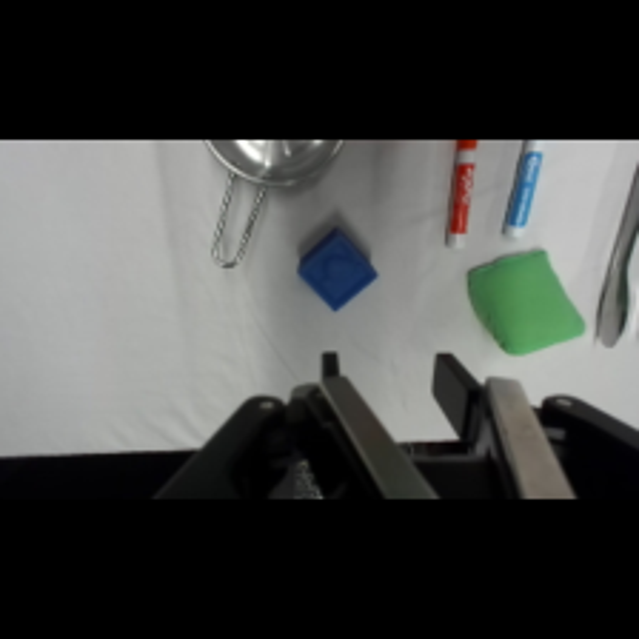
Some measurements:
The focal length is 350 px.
distance camera the red-ended marker @ (460, 192)
[a] 0.655 m
[b] 0.345 m
[c] 1.242 m
[d] 2.355 m
[b]
The blue-ended marker @ (523, 189) is it farther from camera than the point at (591, 309)?
[a] No
[b] Yes
[a]
For my depth test, please say which of the point at (212, 181) and the point at (278, 326) is the farther object.
[a] the point at (212, 181)
[b] the point at (278, 326)
[b]
How far off is the blue cube @ (338, 269) from whoever took this picture?
[a] 0.603 m
[b] 1.090 m
[c] 0.333 m
[c]
